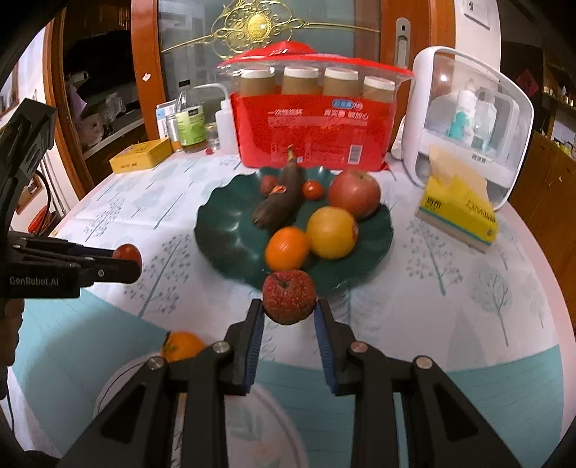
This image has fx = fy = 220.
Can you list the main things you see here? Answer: There are black gripper fingers, a dark plate of assorted fruit, a patterned tablecloth, a red container with jars on it, bottles and a yellow box.
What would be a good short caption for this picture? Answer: Gripper holding a reddish-brown fruit
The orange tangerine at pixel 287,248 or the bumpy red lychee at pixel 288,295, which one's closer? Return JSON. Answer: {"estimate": "bumpy red lychee"}
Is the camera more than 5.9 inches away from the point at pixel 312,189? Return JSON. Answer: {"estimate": true}
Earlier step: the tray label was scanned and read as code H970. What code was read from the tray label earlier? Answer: H970
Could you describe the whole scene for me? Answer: A black gripper holds a round reddish-brown fruit above a table with a patterned cloth, and another black gripper reaches in from the left with a similar small fruit. Behind them is a dark green plate of assorted fruit. Further back are a red container, jars, bottles and yellow packages, with wooden frames and glass behind the table.
